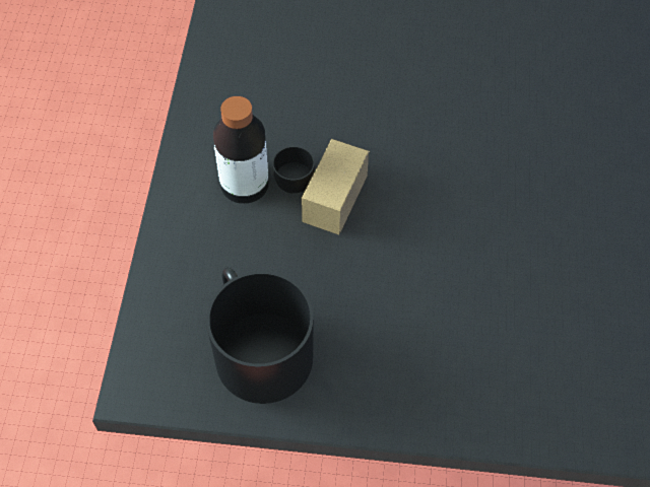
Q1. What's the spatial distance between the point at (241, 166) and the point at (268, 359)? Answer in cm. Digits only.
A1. 19.8

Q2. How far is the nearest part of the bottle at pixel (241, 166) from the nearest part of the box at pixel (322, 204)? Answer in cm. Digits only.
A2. 5.1

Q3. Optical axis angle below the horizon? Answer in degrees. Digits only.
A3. 59

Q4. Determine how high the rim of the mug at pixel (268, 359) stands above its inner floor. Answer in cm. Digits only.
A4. 8.1

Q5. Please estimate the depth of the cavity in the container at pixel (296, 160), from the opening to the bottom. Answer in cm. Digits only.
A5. 2.6

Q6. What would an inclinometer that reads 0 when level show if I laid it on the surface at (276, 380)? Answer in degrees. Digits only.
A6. 90

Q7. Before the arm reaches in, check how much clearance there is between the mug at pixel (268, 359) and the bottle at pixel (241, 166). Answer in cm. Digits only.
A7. 11.4

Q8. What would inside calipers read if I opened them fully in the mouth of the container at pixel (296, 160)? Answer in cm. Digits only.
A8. 4.2

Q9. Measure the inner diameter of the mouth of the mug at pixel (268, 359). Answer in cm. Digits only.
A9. 9.0

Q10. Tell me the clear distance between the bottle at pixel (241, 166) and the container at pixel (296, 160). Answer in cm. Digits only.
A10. 0.5

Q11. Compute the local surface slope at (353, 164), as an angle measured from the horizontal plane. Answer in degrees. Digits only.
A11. 1

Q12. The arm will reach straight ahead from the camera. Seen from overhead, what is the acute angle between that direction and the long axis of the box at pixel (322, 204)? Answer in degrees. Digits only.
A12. 21

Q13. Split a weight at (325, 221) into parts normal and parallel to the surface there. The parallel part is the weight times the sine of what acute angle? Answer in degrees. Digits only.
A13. 90

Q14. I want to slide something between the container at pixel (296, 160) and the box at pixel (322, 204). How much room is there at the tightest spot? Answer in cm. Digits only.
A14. 0.8

